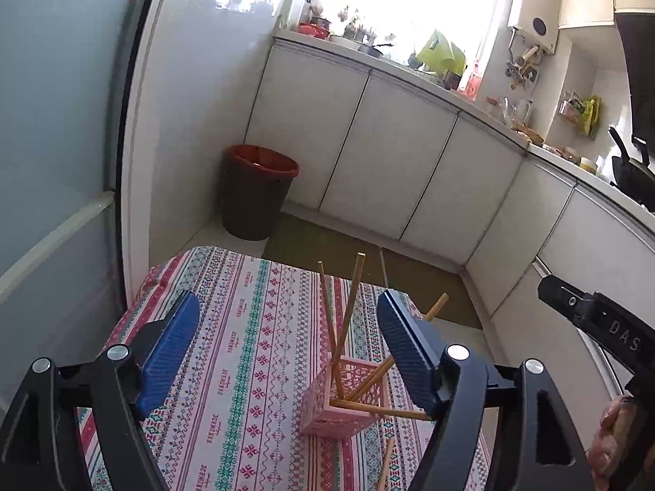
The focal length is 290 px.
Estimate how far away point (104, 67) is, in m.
0.209
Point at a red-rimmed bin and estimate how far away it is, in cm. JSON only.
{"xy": [257, 191], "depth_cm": 99.9}
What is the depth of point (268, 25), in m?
0.864
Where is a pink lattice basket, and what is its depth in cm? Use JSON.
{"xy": [330, 408], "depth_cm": 25.2}
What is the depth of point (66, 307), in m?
0.250
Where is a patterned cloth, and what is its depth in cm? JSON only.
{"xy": [239, 337], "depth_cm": 41.5}
